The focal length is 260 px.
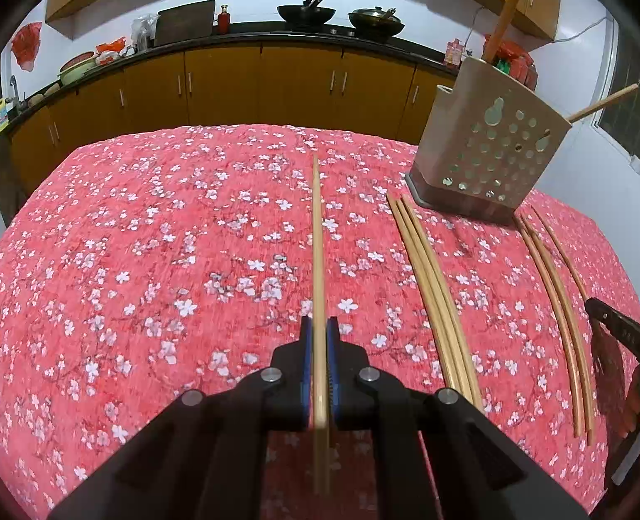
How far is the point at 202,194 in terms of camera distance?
0.19 meters

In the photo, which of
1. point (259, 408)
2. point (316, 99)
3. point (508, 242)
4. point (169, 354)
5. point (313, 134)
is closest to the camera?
point (259, 408)

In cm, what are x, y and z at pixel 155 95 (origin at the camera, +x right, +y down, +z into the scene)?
(-85.6, -86.5, 91.4)

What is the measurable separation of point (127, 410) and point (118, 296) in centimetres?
7.2

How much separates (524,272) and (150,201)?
0.35 meters

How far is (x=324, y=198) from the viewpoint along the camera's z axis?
0.21 meters

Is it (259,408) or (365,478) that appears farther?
(365,478)

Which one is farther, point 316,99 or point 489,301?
point 316,99

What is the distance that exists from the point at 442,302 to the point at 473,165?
0.13m

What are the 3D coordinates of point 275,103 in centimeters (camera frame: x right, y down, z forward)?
(-22.3, -79.1, 109.8)

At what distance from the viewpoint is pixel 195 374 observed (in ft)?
0.35

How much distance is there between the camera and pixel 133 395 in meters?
0.09

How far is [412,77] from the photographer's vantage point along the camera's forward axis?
3.306 ft

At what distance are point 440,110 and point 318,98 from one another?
1.16 metres

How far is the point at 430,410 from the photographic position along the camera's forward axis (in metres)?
0.07

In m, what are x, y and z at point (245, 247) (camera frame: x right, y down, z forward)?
(-0.048, -0.008, 0.162)

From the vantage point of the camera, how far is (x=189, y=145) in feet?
0.81

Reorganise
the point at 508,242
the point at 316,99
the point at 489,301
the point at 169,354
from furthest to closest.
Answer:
the point at 316,99, the point at 508,242, the point at 489,301, the point at 169,354

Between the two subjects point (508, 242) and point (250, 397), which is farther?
point (508, 242)

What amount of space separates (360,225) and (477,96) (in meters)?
0.14

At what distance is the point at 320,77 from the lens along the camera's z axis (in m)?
1.01

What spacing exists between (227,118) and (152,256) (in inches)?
50.31

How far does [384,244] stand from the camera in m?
0.18
